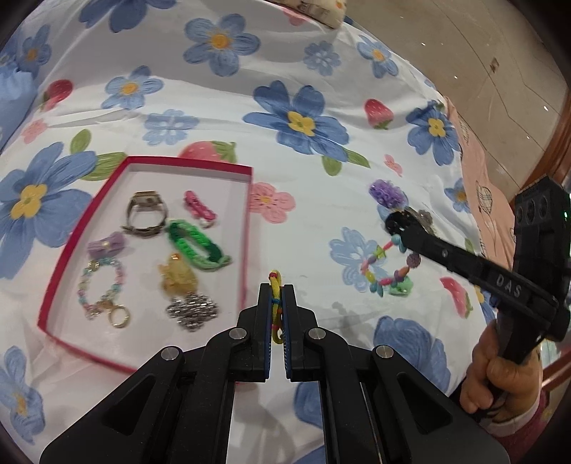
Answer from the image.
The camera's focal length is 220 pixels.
the spot at pixel (396, 110) camera distance = 559 millimeters.
the spot at pixel (142, 206) / the spot at pixel (159, 130) distance = 200 millimeters.
the spot at pixel (365, 344) distance from lens = 207 millimeters.
the spot at pixel (142, 206) camera distance = 256 millimeters.
the spot at pixel (360, 290) depth (from camera) = 267 millimeters.
d_depth(the spot at pixel (159, 130), the spot at pixel (266, 318)) = 267 millimeters.
